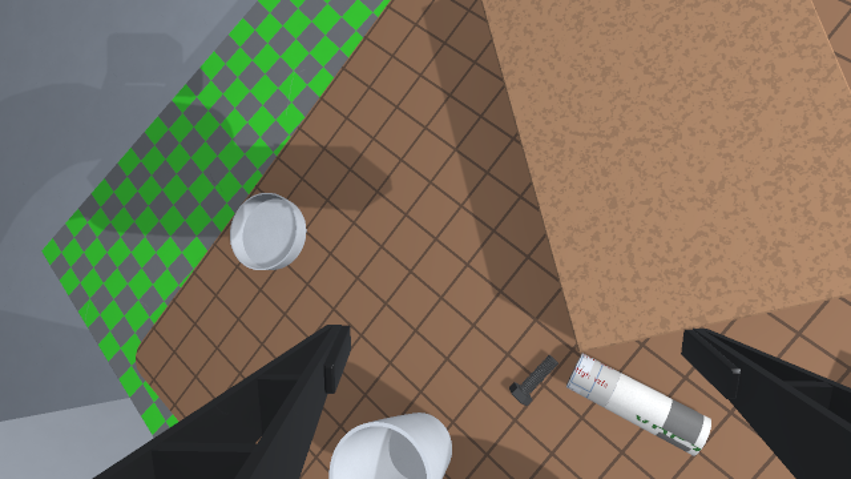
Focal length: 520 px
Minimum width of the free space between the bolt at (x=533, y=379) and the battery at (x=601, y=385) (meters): 0.008 m
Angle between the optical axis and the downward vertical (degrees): 19 degrees
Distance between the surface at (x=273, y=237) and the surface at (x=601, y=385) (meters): 0.237 m
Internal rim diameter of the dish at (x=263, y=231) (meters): 0.052 m
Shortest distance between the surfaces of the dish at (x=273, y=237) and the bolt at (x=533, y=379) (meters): 0.167 m
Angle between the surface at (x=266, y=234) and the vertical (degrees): 90 degrees
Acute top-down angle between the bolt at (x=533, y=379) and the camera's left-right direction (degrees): 46 degrees
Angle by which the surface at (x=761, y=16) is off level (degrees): 0 degrees
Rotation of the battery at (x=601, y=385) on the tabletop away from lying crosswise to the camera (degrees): 27 degrees
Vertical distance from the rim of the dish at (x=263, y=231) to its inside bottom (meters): 0.012 m
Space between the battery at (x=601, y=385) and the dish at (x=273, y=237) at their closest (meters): 0.194 m
